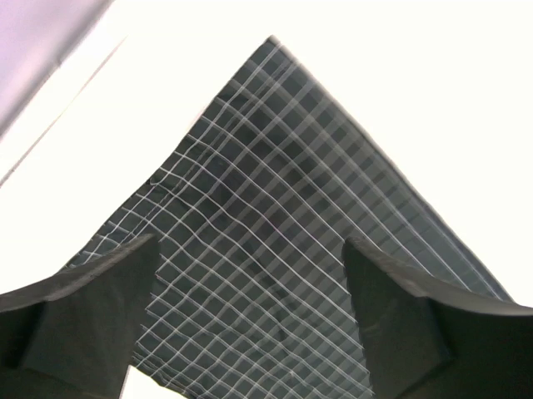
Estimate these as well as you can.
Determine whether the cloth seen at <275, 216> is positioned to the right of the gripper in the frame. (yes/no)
Yes.
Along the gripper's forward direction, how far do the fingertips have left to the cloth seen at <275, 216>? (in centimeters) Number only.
8.3
